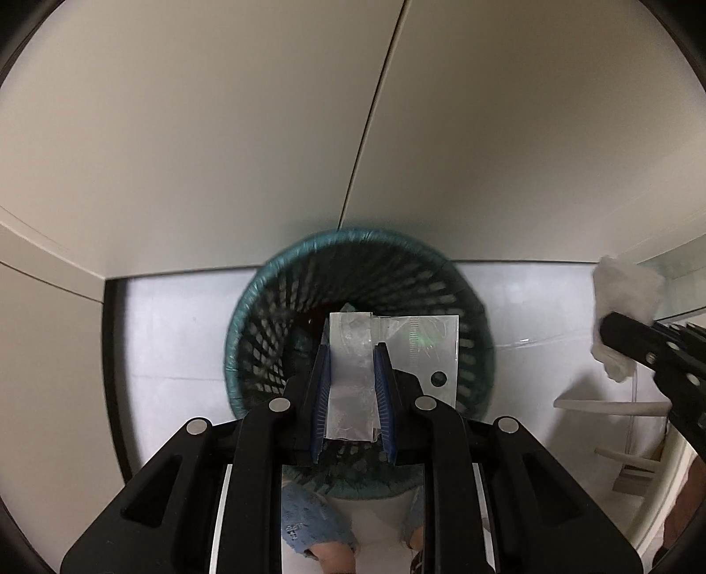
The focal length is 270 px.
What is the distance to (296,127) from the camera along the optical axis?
14.7 cm

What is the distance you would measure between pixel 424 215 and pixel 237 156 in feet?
0.645

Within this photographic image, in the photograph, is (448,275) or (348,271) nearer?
(448,275)

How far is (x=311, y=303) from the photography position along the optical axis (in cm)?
42.5

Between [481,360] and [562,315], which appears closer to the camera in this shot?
[481,360]

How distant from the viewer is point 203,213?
0.758ft

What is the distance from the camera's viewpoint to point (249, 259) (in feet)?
1.221

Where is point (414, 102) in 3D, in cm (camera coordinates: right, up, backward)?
(3.8, 11.2, -13.0)

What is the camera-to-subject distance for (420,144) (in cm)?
16.8

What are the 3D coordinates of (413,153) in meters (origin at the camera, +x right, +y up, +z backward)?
(0.046, 0.101, -0.179)

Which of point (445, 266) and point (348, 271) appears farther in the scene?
point (348, 271)

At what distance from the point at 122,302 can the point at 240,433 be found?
61.0cm

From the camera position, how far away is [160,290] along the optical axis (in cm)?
46.8

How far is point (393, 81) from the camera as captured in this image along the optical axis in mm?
114

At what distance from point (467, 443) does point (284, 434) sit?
1.99 inches

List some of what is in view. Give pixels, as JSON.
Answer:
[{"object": "teal mesh waste basket", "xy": [260, 283]}, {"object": "tissue", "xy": [627, 283]}, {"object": "clear plastic bag", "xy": [414, 336]}]

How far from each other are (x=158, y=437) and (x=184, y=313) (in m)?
0.280

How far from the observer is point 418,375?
0.129 metres
